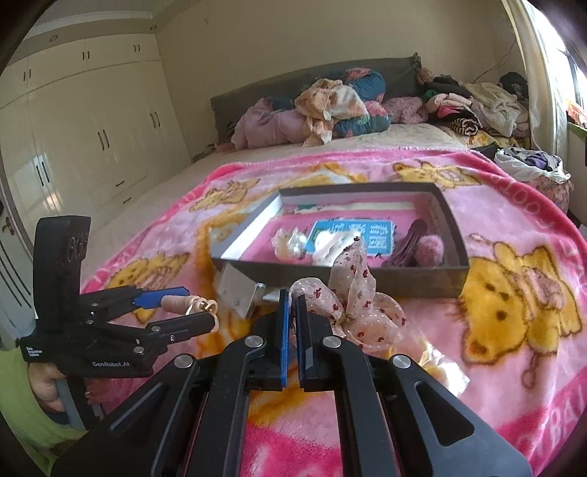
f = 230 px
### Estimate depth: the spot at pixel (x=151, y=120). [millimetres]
2087 millimetres.

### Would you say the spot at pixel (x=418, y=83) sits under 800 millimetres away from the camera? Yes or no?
No.

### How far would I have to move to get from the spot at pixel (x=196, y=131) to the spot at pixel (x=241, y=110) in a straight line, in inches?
34.8 inches.

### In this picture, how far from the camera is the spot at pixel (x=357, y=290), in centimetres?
12.9 centimetres.

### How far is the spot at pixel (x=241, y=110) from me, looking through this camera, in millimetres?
1992 millimetres.

